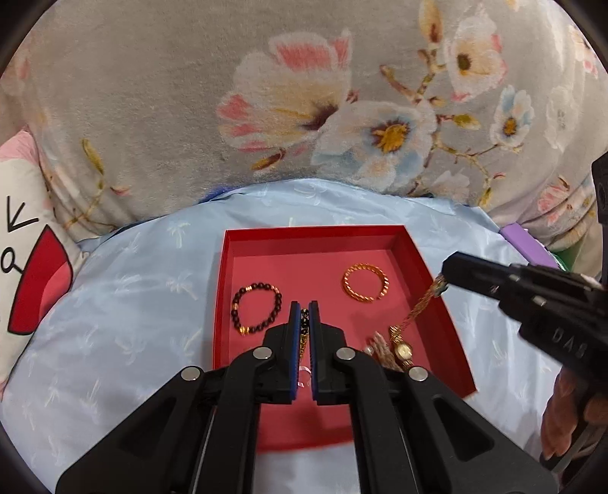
depth from camera for the red tray at 315,238
I need it in cm. No need to be exact. Return JSON. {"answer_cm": 31}
How much distance separates the camera from the flowered grey blanket at 304,95? I need it in cm. No need to be exact. Return JSON. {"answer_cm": 26}
The point at 404,341 and the point at 341,446: which is further from the camera? Return JSON. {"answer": "point at 404,341"}
Find the depth of the small gold watch at 402,350. I need it in cm. No need to be exact. Return JSON. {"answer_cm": 22}
Which sits in front relative to the camera, the blue cloth at 133,304 or the point at 270,49? Return JSON. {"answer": "point at 270,49"}
Which is at less depth: the point at 273,288 or the point at 429,160? Return JSON. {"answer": "point at 273,288"}
Which is more close to camera, the point at 266,214 or the point at 338,92? Return JSON. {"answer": "point at 338,92"}
Determine the distance from the blue cloth at 133,304 to the flowered grey blanket at 304,95. I need it in cm. No need to be exact. Return JSON. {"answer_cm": 35}
